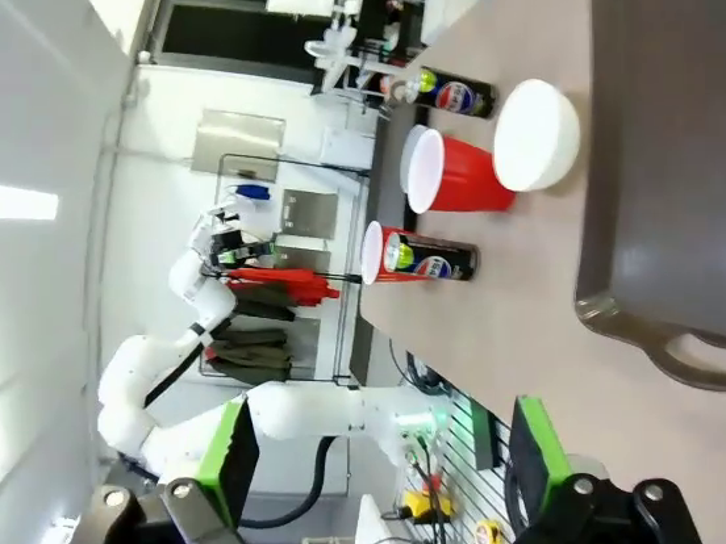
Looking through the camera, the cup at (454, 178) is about 50.2 centimetres away.
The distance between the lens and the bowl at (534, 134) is 44.3 centimetres.
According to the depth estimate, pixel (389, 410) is 99.1 centimetres from the camera.
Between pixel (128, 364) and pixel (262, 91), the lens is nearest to pixel (128, 364).
